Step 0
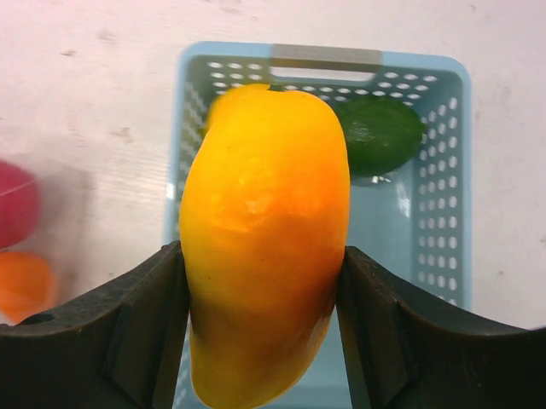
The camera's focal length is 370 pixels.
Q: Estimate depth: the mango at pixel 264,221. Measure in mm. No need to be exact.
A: 103 millimeters
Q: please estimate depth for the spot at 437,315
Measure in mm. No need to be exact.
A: 75 millimeters
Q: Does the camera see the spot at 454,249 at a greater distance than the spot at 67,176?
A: no
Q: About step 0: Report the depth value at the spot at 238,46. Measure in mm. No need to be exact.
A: 263 millimeters
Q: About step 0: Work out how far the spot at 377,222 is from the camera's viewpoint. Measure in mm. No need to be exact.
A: 336 millimeters
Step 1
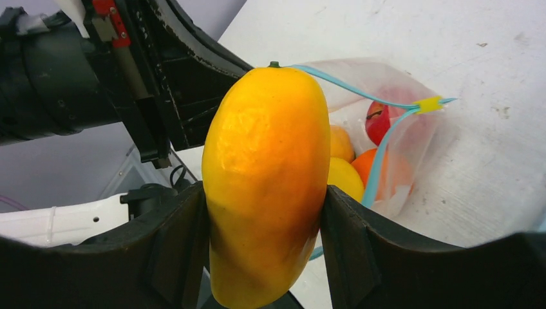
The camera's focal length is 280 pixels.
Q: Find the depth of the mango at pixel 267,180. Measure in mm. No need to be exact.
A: 107 millimeters
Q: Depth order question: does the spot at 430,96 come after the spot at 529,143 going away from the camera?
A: yes
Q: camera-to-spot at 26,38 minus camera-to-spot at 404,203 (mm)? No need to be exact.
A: -213 millimeters
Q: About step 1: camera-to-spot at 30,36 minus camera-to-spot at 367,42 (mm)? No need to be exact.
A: -300 millimeters
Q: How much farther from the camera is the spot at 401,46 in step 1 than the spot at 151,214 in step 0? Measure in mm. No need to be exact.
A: 76 millimeters
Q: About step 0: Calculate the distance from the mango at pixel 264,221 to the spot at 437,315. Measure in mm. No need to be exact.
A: 49 millimeters
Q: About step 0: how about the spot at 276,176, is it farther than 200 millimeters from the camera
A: no
